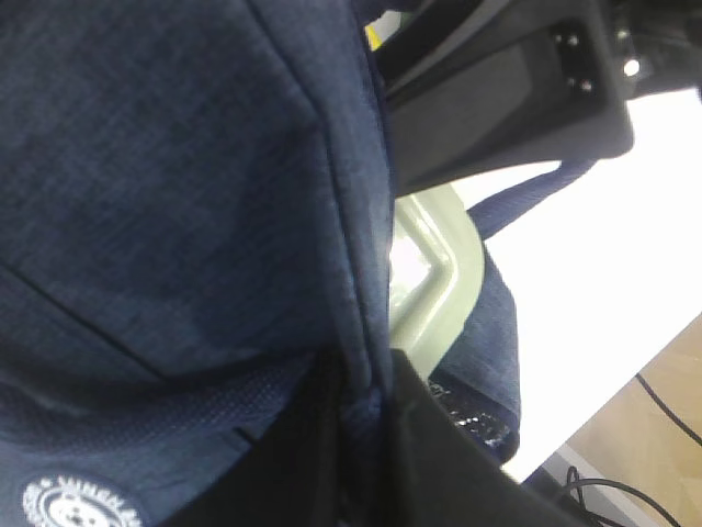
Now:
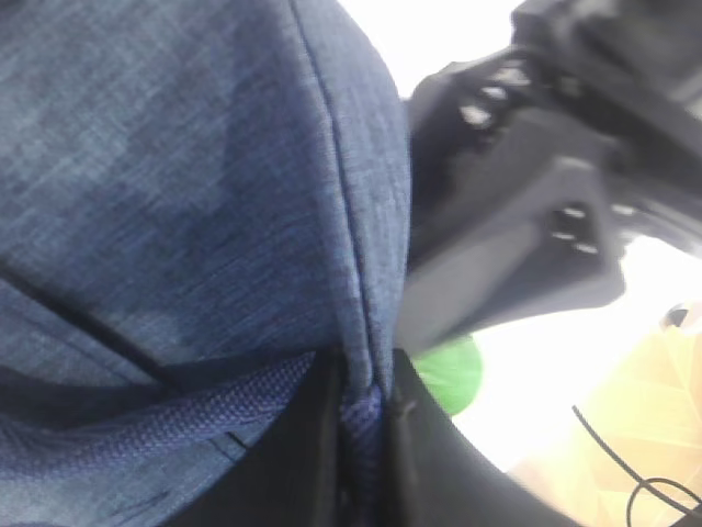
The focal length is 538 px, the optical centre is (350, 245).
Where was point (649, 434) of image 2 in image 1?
out of view
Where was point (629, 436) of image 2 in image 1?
out of view
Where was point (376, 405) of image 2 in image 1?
moved
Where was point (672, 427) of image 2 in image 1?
out of view
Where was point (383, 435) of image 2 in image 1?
on the gripper
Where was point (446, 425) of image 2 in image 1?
on the gripper
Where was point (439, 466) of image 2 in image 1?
on the gripper
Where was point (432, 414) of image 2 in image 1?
on the gripper
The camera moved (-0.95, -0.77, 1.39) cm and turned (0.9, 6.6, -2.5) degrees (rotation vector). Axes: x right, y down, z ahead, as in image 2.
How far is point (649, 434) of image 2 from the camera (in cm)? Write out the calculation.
Match in image 1: out of view, so can't triangulate
Estimated depth ≈ 155.7 cm
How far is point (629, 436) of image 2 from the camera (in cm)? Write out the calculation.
Match in image 1: out of view, so can't triangulate
Estimated depth ≈ 152.7 cm
